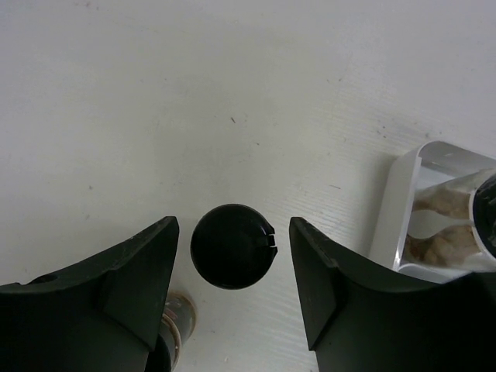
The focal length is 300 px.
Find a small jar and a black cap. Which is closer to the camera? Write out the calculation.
Small jar: at (452, 229), depth ≈ 18.1 cm
Black cap: at (233, 242), depth ≈ 14.3 cm
Compare the depths: 14.3 < 18.1
Answer: black cap
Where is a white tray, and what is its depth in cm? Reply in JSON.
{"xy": [438, 162], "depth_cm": 25.2}
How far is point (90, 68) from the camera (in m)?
0.275
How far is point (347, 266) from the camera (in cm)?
8.4
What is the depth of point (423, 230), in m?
0.210
